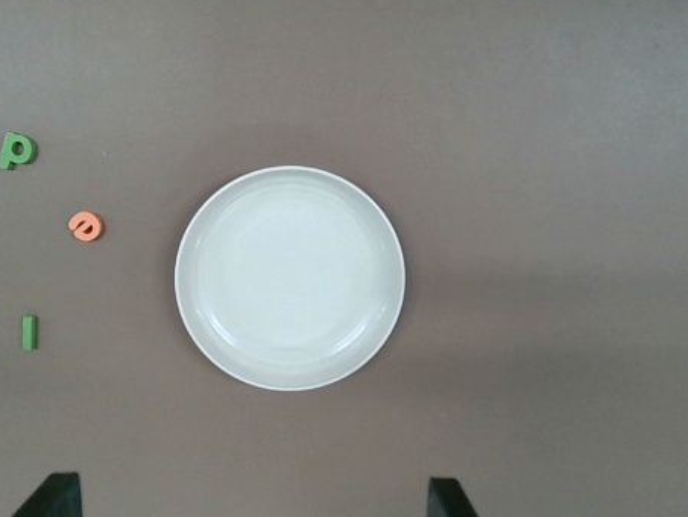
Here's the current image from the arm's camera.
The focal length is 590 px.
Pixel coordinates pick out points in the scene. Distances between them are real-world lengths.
A straight line from point (x=189, y=376) to point (x=632, y=245) would be 16.8in long.
A straight line from point (x=9, y=209) to point (x=653, y=456) would be 25.7in long.
A straight line from point (x=34, y=14) to point (x=213, y=499) would be 18.3in long.
Measured from the camera, the closer of point (x=34, y=14) and point (x=122, y=414) is point (x=34, y=14).
Looking through the camera, point (x=213, y=499) is about 22.1in away.
The distance from the camera to point (x=9, y=209) comes out to 19.4in.
Point (x=632, y=245) is at a depth of 21.9in.
